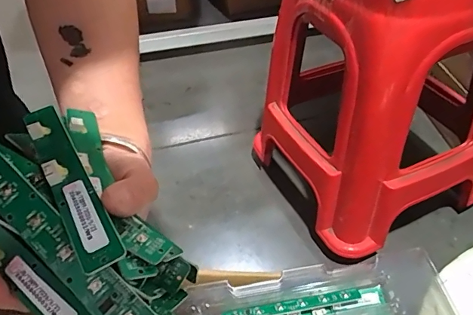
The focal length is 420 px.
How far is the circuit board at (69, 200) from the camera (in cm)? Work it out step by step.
Edges: (33, 113), (108, 267)
True span ≈ 9.0 cm
Span in the image = √((108 − 33)² + (267 − 113)²) = 171 px
Distance from the camera = focal length × true span / span in the image = 420 × 9.0 / 171 = 22.1 cm
